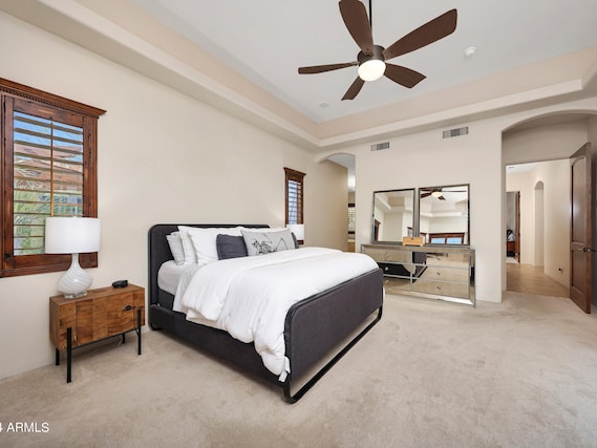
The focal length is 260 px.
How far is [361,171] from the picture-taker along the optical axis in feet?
16.7

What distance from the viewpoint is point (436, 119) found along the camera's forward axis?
3911 millimetres

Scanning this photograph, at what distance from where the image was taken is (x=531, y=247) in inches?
278

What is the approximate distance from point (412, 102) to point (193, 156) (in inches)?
140

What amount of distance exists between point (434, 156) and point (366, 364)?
3.66m

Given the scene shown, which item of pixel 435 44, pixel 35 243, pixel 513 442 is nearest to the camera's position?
pixel 513 442

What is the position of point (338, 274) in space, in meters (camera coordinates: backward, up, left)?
(-2.31, -0.46, -0.37)

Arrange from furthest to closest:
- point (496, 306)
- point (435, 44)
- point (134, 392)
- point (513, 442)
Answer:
point (496, 306)
point (435, 44)
point (134, 392)
point (513, 442)

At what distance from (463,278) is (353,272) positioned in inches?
101

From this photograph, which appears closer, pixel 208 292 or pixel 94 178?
pixel 208 292

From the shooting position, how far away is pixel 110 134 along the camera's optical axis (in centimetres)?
267

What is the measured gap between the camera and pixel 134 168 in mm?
2841

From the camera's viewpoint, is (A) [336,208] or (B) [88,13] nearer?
(B) [88,13]

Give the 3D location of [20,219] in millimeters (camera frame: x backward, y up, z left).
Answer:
(-2130, 33, 2198)

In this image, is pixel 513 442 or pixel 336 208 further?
pixel 336 208

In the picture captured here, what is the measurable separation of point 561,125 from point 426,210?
250cm

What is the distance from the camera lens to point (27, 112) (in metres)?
2.19

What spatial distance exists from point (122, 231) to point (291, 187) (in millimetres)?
3013

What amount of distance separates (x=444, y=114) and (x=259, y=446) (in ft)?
14.8

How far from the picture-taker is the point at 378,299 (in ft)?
9.83

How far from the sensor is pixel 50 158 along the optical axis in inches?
89.7

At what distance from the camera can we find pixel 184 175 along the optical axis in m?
3.32

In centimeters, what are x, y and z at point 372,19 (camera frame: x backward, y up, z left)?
(-259, 210, -77)
